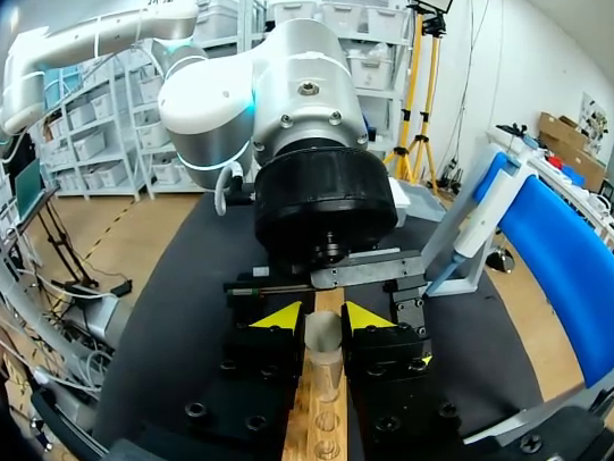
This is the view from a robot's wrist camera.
Q1. Estimate the distance that separates pixel <348, 182> and pixel <268, 81>. In centimetres, please.
A1. It's about 14.8 cm.

Q2. At what distance from the camera does pixel <242, 77> appear? In centimetres, please.
A2. I'd say 19.1 cm.

Q3. Does pixel <268, 81> fall at a range of less than 34 cm from the camera? Answer yes or no.
A3. yes

Q4. I want to know how far pixel <212, 78> is from the camera. In centimetres, please.
A4. Maybe 18.2 cm.

Q5. From the camera's point of view, which is nearer: pixel <228, 34> or pixel <200, 378>?
A5. pixel <200, 378>

Q6. please estimate depth for pixel <378, 18>
In centimetres, please.
A6. It's roughly 109.5 cm from the lens.

